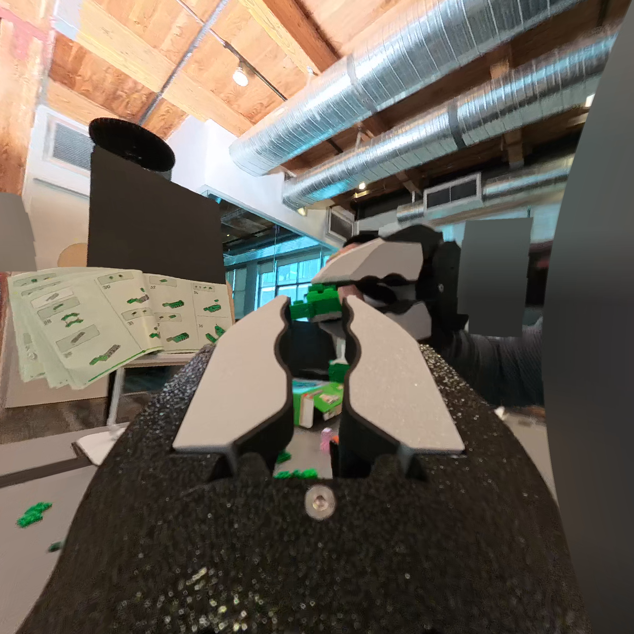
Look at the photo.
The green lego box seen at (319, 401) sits 25.5 in from the camera.
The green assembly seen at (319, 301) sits 5.1 in from the camera.
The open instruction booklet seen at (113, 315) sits 18.0 in from the camera.
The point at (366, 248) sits 6.3 in from the camera.
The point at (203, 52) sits 97.5 in from the camera.
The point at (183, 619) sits 1.5 in from the camera.
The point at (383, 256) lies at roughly 6.6 in from the camera.
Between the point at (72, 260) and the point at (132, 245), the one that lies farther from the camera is the point at (132, 245).
